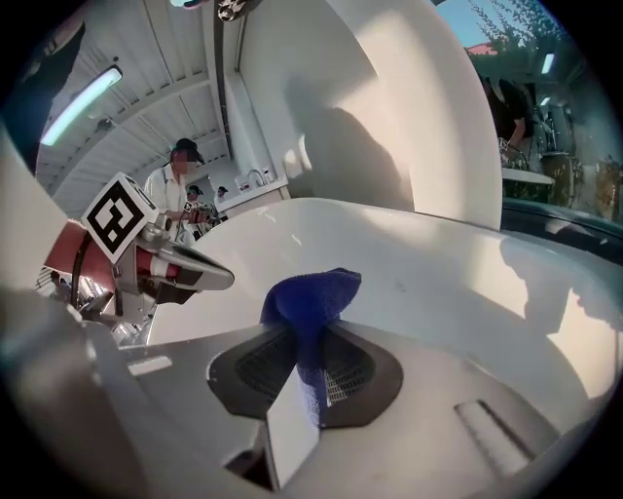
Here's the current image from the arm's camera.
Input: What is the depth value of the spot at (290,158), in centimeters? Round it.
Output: about 103 cm
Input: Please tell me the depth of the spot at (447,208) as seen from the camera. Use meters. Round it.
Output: about 0.25 m
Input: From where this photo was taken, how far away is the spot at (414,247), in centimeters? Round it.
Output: about 32 cm
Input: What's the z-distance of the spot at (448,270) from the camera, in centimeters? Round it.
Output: about 25 cm
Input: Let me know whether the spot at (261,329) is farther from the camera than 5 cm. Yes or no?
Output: yes
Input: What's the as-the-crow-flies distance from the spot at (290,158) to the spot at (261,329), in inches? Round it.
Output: about 48 in
